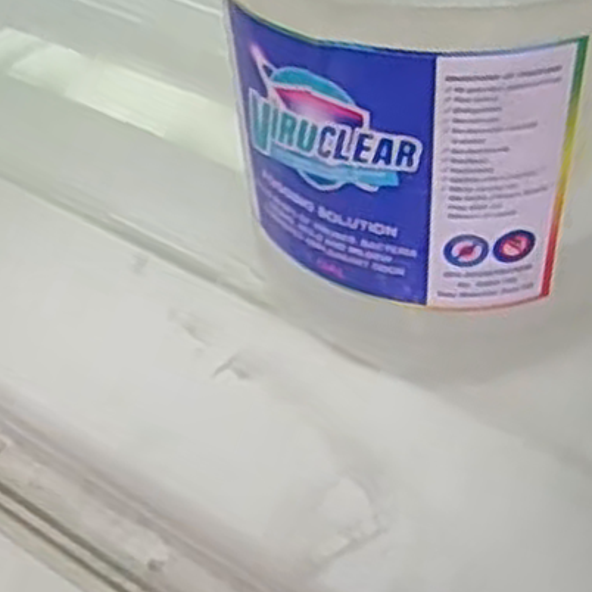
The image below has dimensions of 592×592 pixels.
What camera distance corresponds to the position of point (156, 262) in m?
0.43

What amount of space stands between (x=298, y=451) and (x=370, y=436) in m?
0.03

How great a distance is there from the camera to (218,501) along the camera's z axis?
353mm

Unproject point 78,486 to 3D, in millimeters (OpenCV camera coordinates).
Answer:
(-78, 69, 381)

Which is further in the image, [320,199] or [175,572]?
[175,572]

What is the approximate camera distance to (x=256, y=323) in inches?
15.81

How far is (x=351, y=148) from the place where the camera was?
295mm

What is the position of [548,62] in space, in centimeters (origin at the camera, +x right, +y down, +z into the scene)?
(6.6, -6.1, 26.8)

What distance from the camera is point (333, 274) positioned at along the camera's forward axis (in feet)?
1.11

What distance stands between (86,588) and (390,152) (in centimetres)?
17.1

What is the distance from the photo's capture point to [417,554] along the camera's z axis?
0.34 meters

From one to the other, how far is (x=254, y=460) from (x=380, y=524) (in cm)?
4.9

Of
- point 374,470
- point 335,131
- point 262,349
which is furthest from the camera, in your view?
point 262,349

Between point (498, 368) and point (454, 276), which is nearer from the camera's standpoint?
point (454, 276)

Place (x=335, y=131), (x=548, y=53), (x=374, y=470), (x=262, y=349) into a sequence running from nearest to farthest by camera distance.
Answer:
(x=548, y=53), (x=335, y=131), (x=374, y=470), (x=262, y=349)

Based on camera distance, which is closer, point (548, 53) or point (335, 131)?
point (548, 53)

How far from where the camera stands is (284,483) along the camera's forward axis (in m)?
0.35

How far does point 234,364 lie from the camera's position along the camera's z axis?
1.271ft

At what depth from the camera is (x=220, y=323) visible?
40.2cm

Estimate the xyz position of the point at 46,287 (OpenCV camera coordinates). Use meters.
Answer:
(-0.103, -0.003, 0.432)

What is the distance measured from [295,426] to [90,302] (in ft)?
0.35

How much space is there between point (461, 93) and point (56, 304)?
0.709ft

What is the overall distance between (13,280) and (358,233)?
181 millimetres
